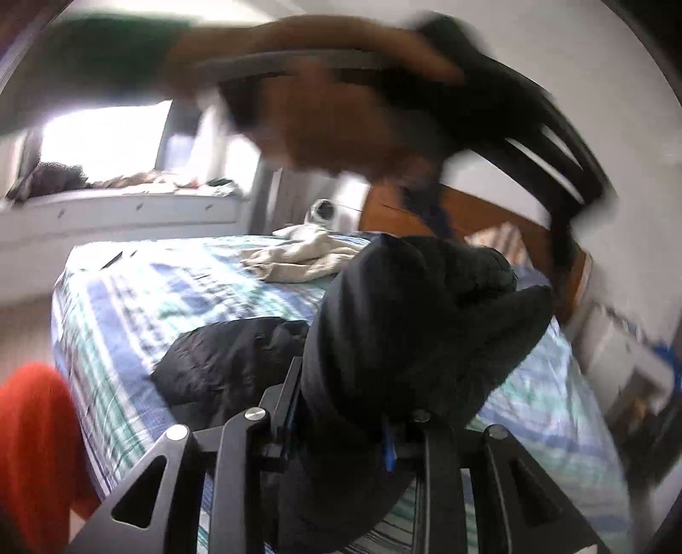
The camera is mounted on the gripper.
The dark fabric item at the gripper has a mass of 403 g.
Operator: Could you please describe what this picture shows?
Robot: A gripper's jaws are around a dark piece of fabric over a bed in a bedroom, while a blurry hand holds another black device above it.
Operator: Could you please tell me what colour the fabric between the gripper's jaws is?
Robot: The fabric is black.
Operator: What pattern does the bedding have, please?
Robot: Stripes and checks
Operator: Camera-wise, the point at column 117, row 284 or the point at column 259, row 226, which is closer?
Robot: The point at column 117, row 284.
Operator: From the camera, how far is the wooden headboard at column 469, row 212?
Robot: 158.4 cm.
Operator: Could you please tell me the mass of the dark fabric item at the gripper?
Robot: 403 g
